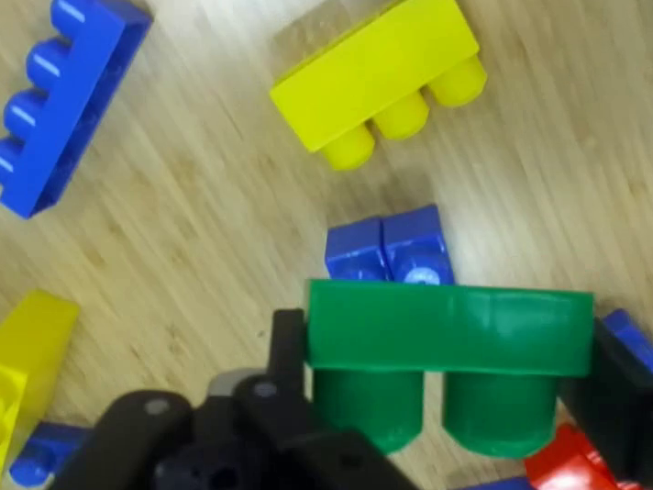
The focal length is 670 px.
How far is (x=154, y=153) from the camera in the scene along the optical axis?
38.2 cm

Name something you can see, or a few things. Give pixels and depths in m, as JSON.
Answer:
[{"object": "green brick", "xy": [449, 329], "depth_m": 0.143}]

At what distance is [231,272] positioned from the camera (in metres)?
0.413

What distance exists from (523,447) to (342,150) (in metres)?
0.216

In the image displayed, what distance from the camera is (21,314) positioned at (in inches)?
15.81

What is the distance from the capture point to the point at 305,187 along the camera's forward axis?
1.260ft

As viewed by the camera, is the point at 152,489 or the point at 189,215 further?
the point at 189,215

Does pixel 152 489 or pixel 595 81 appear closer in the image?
pixel 152 489

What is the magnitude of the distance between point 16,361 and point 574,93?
330 millimetres

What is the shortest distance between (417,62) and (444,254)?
3.82 inches

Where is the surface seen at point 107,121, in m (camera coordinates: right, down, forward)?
(-0.121, -0.068, 0.375)

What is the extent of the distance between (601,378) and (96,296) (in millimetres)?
352

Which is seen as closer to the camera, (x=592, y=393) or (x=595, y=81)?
(x=592, y=393)

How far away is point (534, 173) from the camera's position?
0.370m

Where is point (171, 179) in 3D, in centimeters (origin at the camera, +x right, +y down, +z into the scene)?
(-8.9, -3.8, 38.8)

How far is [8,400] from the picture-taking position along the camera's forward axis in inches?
14.34

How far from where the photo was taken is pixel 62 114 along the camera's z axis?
13.22 inches

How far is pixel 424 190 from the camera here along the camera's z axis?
37.9 cm
